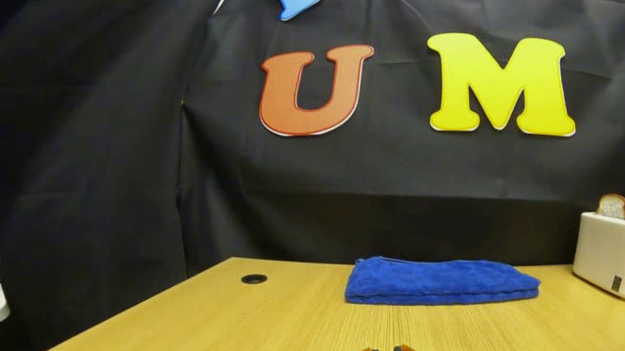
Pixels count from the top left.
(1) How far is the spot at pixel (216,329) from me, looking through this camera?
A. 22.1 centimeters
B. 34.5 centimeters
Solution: B
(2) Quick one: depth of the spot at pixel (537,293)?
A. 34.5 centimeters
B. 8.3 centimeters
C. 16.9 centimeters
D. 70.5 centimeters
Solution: A
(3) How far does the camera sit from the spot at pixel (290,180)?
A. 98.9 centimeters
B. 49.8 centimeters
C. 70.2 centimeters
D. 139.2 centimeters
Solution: C
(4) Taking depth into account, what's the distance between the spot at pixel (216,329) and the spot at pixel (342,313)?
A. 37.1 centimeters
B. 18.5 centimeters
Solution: B
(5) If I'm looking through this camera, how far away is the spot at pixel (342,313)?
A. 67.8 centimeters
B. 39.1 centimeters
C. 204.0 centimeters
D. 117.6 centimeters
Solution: B
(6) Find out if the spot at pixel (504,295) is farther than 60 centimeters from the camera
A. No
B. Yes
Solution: A
